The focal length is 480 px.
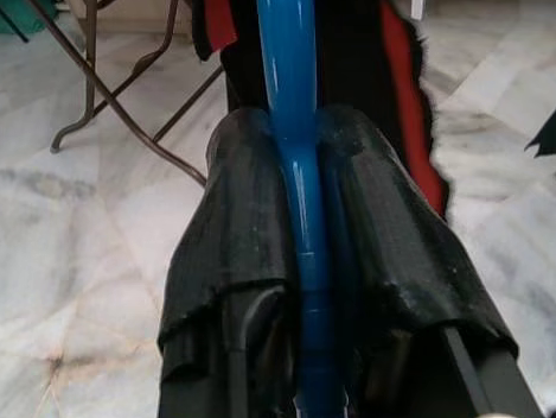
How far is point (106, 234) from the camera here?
1126 millimetres

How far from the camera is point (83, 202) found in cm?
121.8

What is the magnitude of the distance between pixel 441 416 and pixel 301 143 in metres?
0.04

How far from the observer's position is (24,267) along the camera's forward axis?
3.594ft

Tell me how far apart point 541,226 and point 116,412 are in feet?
2.80

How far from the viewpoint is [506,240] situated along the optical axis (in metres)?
0.94

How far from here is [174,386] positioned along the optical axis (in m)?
0.07

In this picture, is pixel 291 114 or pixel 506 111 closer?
pixel 291 114

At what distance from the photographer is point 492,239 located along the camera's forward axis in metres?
0.94

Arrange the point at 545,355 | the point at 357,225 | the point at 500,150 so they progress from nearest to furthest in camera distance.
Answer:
1. the point at 357,225
2. the point at 545,355
3. the point at 500,150

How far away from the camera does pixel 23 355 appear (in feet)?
3.08

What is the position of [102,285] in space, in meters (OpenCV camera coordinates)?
(-0.378, 0.163, 1.023)

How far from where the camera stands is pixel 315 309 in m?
0.07

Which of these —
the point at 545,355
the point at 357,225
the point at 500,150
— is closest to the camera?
the point at 357,225

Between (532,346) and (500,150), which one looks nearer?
(532,346)

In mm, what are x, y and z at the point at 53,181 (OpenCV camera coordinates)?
(-623, -78, 1299)

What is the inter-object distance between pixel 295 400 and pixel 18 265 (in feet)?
3.95

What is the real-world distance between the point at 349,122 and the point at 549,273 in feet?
3.06

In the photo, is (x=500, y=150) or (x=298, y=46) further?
(x=500, y=150)

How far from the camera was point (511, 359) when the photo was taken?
7.4 cm

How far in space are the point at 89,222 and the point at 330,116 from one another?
118.0 centimetres

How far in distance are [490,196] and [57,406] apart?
92.8 centimetres

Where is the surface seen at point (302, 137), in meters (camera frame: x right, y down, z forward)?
(0.004, -0.012, 0.078)
